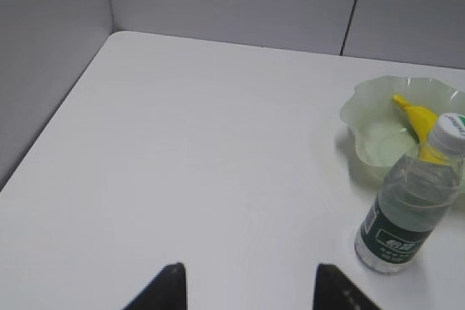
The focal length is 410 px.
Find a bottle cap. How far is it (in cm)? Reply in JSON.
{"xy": [456, 133], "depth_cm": 29.5}
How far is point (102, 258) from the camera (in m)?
0.397
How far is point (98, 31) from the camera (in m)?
0.652
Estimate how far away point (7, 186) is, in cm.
45.0
